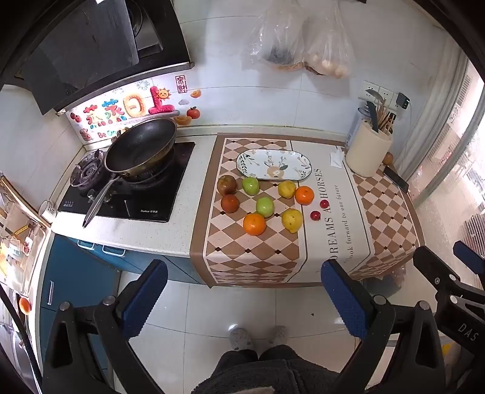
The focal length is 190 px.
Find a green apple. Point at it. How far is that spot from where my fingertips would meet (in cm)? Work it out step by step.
Where the fingertips would meet: pixel (243, 254), depth ≈ 13.1 cm
Green apple: pixel (251, 185), depth ≈ 58.3 cm
Ahead = object depth − fingertip depth = 58.3 − 13.1 = 45.2 cm
Right of the fingertips ≈ 2.2 cm
Down from the fingertips ≈ -9.7 cm
Total distance = √(ahead² + right² + down²) = √(45.2² + 2.2² + (-9.7)²) = 46.3 cm
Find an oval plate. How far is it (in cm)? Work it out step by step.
Location: (273, 164)
Edges: (236, 162), (311, 166)
Span in pixels = √((311 − 236)² + (166 − 162)²) = 75 px
Physical span ≈ 28.3 cm
Distance = focal length × physical span ÷ span in pixels = 190 × 28.3 ÷ 75 = 71.7 cm
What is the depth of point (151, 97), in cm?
64.1
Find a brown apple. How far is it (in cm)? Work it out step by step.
Location: (226, 185)
Edges: (217, 185), (237, 185)
Span in pixels = 237 − 217 = 20 px
Physical span ≈ 6.3 cm
Distance = focal length × physical span ÷ span in pixels = 190 × 6.3 ÷ 20 = 59.9 cm
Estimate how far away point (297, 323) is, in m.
1.020
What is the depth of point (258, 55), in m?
0.409
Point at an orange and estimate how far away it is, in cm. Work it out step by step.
Location: (304, 195)
Edges: (299, 204), (308, 186)
Span in pixels = √((308 − 299)² + (204 − 186)²) = 20 px
Physical span ≈ 6.3 cm
Distance = focal length × physical span ÷ span in pixels = 190 × 6.3 ÷ 20 = 59.9 cm
